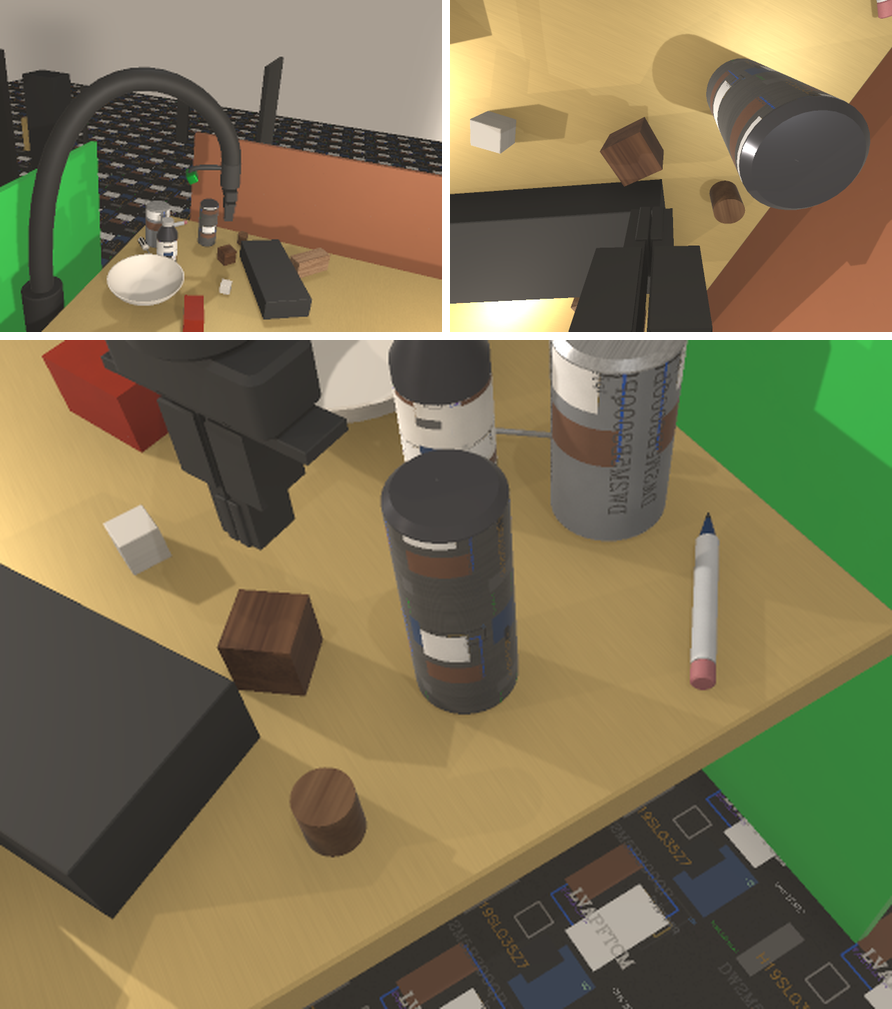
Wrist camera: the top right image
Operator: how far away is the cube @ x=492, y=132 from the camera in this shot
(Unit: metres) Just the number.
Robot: 0.216
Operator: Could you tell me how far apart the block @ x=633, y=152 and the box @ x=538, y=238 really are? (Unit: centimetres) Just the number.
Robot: 12.3
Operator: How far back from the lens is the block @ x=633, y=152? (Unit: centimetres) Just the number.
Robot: 21.0
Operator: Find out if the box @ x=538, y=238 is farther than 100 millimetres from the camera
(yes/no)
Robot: Yes.
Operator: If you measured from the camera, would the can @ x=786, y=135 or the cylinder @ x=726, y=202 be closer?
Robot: can
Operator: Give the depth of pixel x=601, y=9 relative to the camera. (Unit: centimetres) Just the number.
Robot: 19.5
